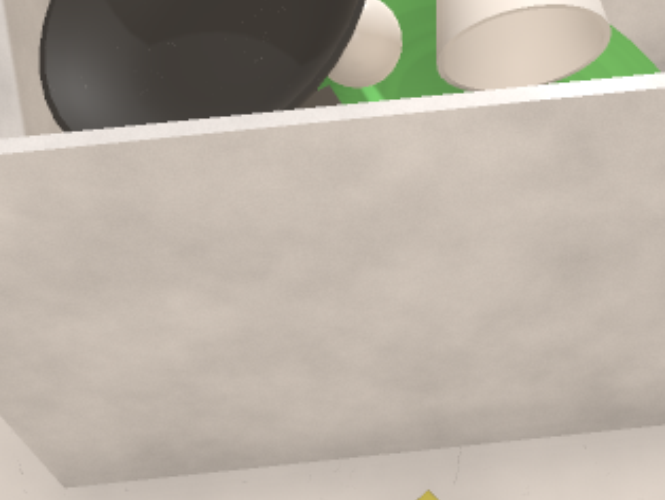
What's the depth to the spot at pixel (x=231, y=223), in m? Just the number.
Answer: 0.347
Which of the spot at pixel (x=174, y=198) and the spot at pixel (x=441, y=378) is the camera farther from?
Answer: spot at pixel (x=441, y=378)
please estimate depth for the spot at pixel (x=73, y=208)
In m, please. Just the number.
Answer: 0.341
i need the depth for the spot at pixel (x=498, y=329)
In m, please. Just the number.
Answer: 0.399
